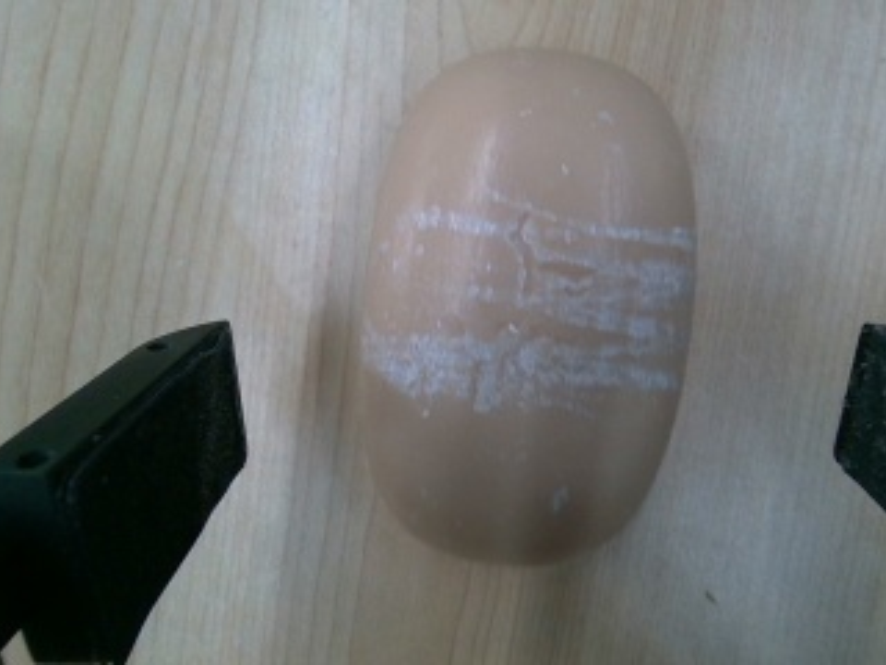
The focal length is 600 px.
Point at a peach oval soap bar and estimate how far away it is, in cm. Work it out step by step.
Pixel: (527, 311)
Edges: (495, 557), (560, 55)
Span in the image = √((560 − 495)² + (557 − 55)²) = 506 px
Actual span ≈ 8.7 cm
Distance = focal length × actual span ÷ span in the image = 600 × 8.7 ÷ 506 = 10.3 cm
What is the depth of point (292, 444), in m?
0.123
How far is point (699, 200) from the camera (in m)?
0.121
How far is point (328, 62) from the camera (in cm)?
11.8
